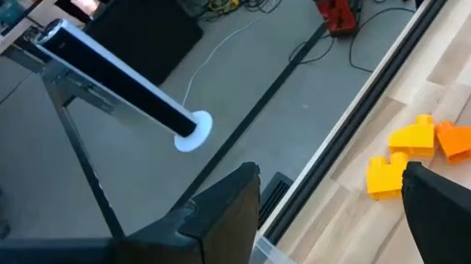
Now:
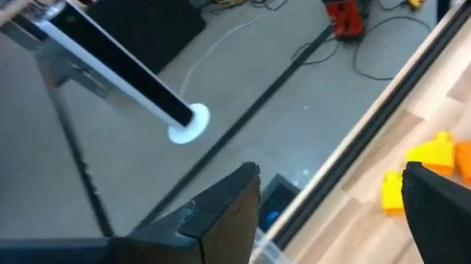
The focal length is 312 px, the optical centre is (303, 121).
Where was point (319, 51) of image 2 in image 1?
[315, 49]
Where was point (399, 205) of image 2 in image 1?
[385, 190]
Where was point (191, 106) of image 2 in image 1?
[194, 114]
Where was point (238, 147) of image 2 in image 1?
[242, 150]
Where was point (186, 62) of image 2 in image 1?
[187, 72]
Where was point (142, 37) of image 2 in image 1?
[142, 51]
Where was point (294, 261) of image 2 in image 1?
[287, 252]
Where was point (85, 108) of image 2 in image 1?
[92, 124]
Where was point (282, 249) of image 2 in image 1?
[275, 241]
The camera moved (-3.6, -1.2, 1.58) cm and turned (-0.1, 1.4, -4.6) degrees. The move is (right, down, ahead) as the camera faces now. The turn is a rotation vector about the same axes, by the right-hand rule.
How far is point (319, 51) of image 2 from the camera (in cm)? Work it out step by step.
Same point in image 1: (315, 49)
Lens distortion: small
Corrected for the turn = (315, 49) rotated by (0.1, -1.4, 4.6) degrees = (313, 49)
Disparity in x = 313 - 319 = -6 px, too small to triangulate
Estimated depth ~ 191.2 cm
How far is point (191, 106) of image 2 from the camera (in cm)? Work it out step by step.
Same point in image 1: (194, 114)
Lens distortion: small
Corrected for the turn = (194, 114) rotated by (0.1, -1.4, 4.6) degrees = (186, 104)
Disparity in x = 186 - 191 = -5 px, too small to triangulate
Estimated depth ~ 205.8 cm
